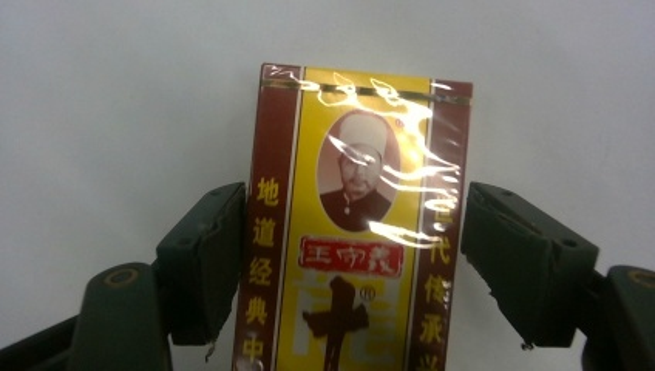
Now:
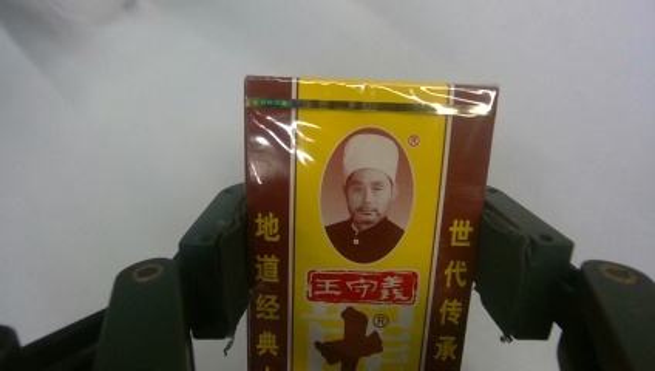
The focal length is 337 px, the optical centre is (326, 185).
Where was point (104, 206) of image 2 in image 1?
[16, 119]
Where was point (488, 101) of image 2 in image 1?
moved
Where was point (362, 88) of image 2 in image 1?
moved
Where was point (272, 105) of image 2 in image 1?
moved
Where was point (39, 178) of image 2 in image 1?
out of view
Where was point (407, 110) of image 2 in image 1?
moved
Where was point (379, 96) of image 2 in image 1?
moved
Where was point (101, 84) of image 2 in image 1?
out of view
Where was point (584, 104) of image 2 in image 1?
out of view
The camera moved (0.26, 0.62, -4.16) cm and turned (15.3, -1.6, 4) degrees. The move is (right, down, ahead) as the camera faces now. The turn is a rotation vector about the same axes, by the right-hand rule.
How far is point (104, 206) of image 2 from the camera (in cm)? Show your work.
Same point in image 1: (16, 119)
Lens distortion: small
Corrected for the turn = (16, 119) rotated by (-15.3, 1.6, -4) degrees = (35, 231)
Shift in x = 35 − 104 = -69 px
Pixels from centre = 35 − 326 = -291 px
Depth = (focal length × move right − pixels from centre × move ahead) ÷ shift = (337 × 0.26 − (-291) × (-4.16)) ÷ (-69) = (87.62 − 1210.56) ÷ (-69) = -1122.94 ÷ (-69) = 16.3 cm
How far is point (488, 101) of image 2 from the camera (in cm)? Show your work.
Same point in image 1: it moved, so can't triangulate
Depth ≈ 7.5 cm
